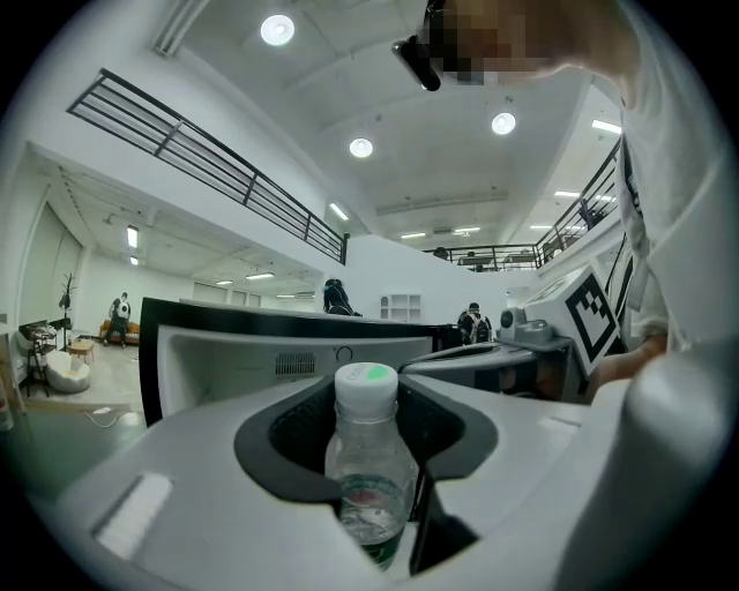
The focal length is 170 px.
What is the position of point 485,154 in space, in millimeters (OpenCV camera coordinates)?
(3352, -3833, 3488)

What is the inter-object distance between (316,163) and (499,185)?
5721 millimetres

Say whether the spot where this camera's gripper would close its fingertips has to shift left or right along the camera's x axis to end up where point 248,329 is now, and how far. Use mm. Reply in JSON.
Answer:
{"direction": "left", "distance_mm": 123}

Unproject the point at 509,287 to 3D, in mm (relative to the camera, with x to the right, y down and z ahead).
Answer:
(4338, -121, 4327)

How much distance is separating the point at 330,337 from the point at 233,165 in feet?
11.44

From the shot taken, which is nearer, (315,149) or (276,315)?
(276,315)

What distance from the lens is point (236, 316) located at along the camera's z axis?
148mm

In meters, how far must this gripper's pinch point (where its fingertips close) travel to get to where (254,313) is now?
0.13

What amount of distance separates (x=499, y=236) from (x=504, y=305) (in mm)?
5964

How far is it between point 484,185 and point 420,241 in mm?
3909

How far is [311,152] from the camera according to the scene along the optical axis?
3526mm

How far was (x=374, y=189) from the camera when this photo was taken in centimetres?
559.1

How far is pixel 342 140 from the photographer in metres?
3.75

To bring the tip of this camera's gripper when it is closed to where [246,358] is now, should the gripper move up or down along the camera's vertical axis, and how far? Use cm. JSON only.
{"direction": "down", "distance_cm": 8.1}

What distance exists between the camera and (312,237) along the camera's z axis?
3919mm

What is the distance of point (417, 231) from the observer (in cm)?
788.1

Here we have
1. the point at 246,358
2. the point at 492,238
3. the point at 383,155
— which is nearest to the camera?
the point at 246,358

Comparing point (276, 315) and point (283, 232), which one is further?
point (283, 232)

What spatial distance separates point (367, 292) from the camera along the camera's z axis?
439.9 cm

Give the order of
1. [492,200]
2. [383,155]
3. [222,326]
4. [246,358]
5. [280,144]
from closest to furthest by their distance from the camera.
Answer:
1. [222,326]
2. [246,358]
3. [280,144]
4. [383,155]
5. [492,200]

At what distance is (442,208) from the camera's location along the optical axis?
6151 millimetres

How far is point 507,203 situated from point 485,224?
5.064ft

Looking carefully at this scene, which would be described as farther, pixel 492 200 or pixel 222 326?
pixel 492 200

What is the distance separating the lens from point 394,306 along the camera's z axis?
13.286ft

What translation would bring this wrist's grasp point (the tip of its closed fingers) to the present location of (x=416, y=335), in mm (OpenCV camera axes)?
(80, 21, 177)

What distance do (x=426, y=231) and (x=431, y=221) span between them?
77.4cm

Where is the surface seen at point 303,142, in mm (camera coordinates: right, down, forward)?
(-1446, -3535, 3236)
